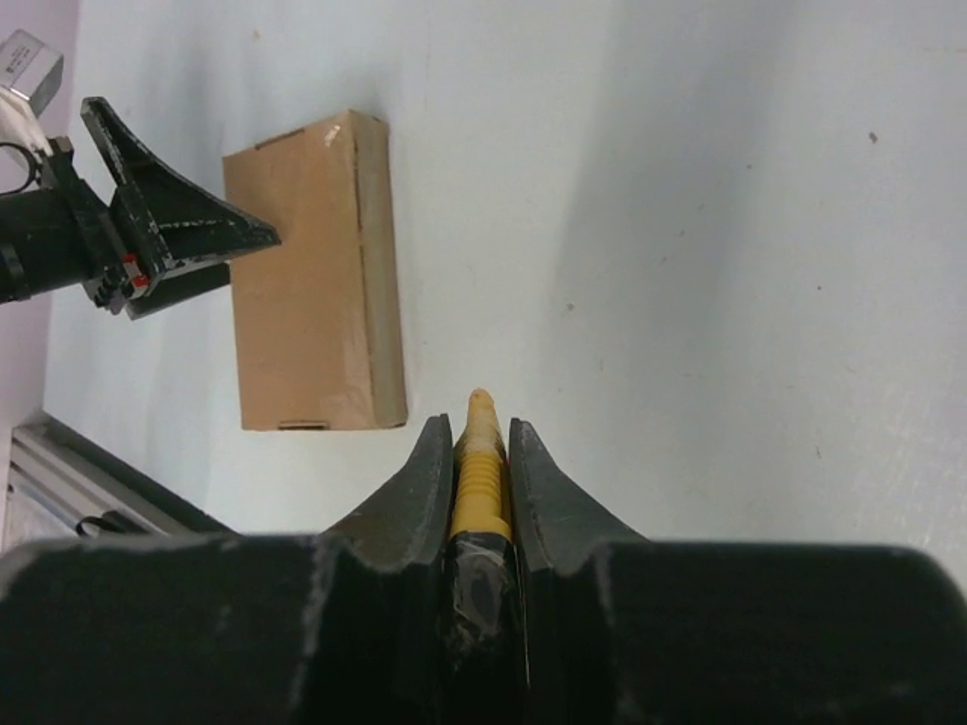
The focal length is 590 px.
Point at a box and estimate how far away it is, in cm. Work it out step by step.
Location: (313, 298)
Opposite edges: (304, 129), (324, 427)
Size in pixels = sqrt((324 - 304)^2 + (427 - 129)^2) = 299 px
Physical size: about 19.6 cm
Distance from the camera = focal length * physical size / size in pixels = 590 * 19.6 / 299 = 38.7 cm
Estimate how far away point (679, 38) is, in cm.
30.1
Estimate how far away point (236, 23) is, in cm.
46.9
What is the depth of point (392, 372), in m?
0.381
